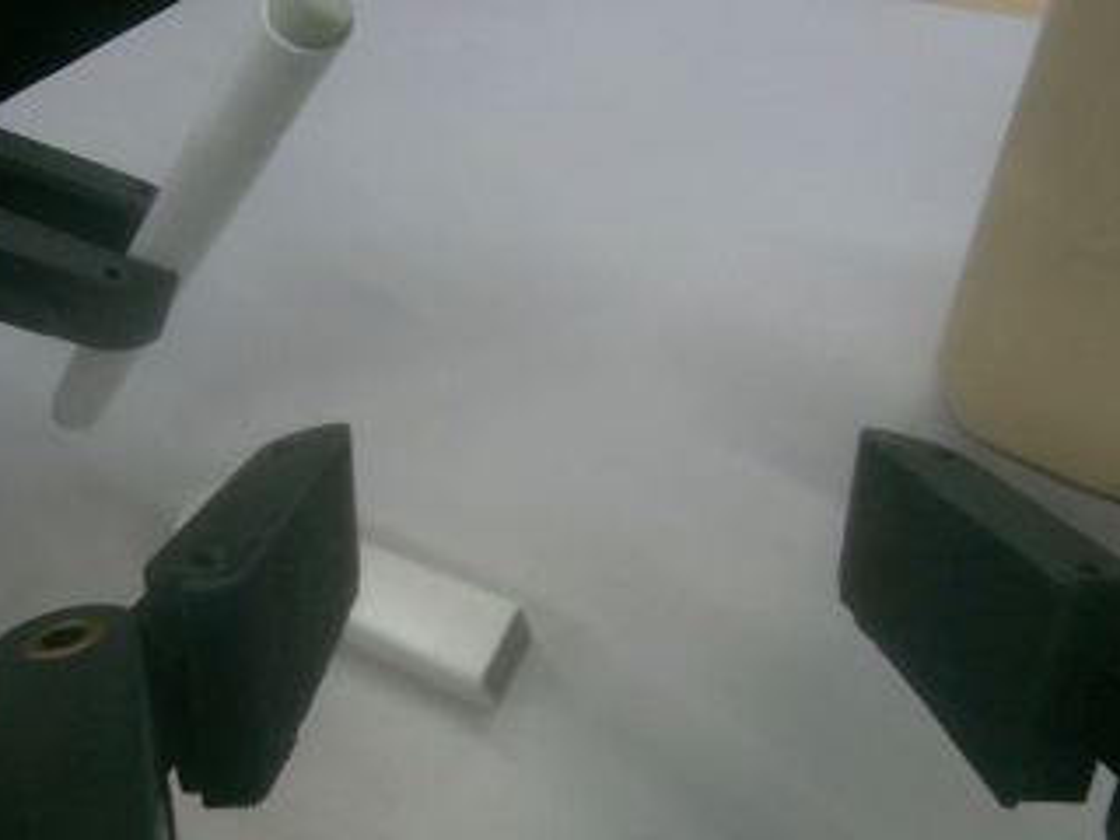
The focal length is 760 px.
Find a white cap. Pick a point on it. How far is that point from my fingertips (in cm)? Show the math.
Where the fingertips would meet: pixel (591, 464), depth: about 11.2 cm
White cap: pixel (428, 631), depth: about 16.2 cm
Forward = object depth - fingertip depth = 16.2 - 11.2 = 5.0 cm
Right of the fingertips: about -3.1 cm
Down from the fingertips: about 3.8 cm
Straight-line distance = sqrt(forward^2 + right^2 + down^2) = sqrt(5.0^2 + (-3.1)^2 + 3.8^2) = 7.0 cm
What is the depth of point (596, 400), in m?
0.219
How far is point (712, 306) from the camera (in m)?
0.234
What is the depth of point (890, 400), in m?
0.201
